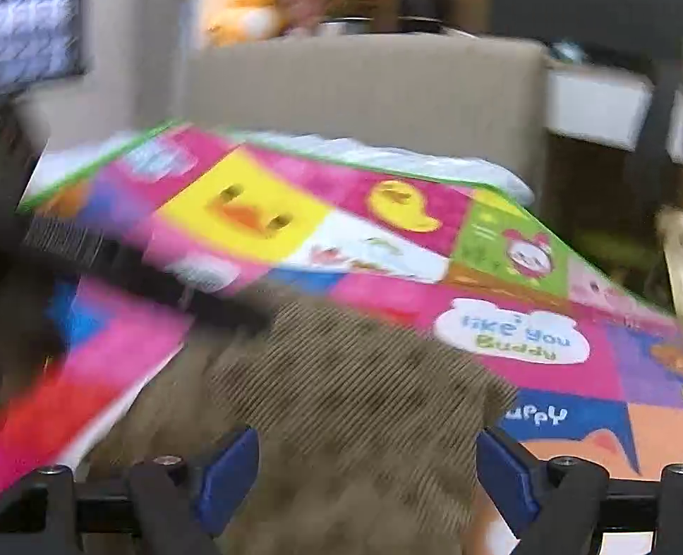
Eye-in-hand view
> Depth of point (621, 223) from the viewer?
about 53.3 inches
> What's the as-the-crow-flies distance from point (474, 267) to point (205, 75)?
about 61.7 inches
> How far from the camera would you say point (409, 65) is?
about 53.5 inches
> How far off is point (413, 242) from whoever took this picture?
about 30.7 inches
